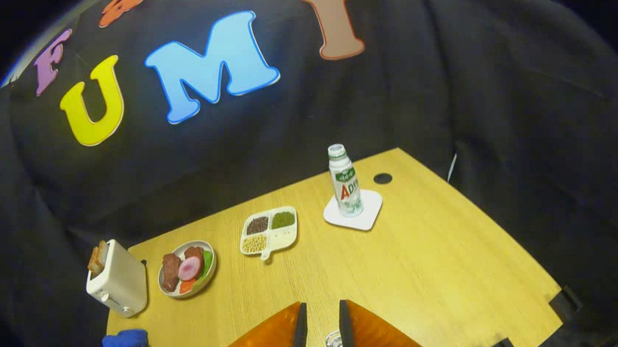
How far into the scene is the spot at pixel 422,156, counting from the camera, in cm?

88.6 cm.

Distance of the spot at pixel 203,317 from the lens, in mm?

406 mm.

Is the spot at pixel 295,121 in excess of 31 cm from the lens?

Yes.

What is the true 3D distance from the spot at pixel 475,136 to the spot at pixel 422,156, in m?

0.244 m.

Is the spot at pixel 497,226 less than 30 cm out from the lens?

No.

